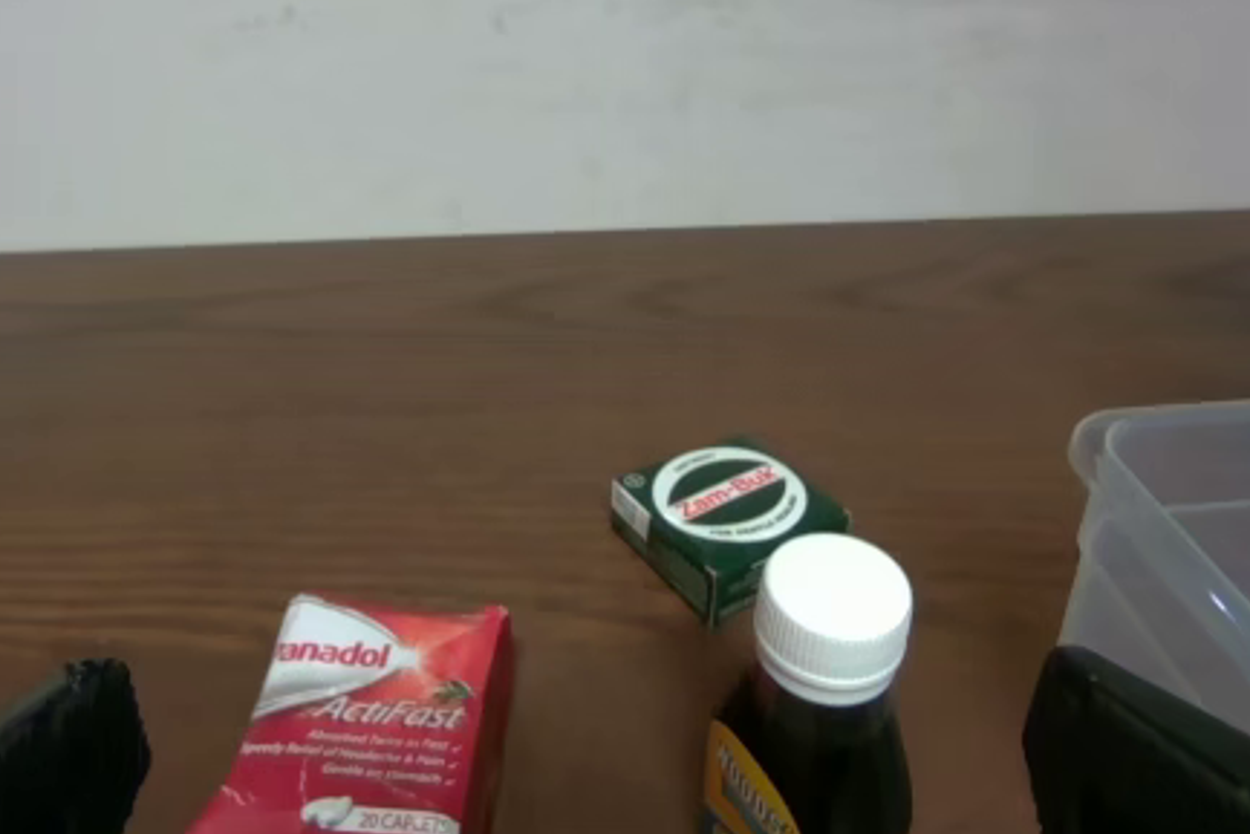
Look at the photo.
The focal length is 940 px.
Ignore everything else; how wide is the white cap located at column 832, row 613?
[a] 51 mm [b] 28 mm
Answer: b
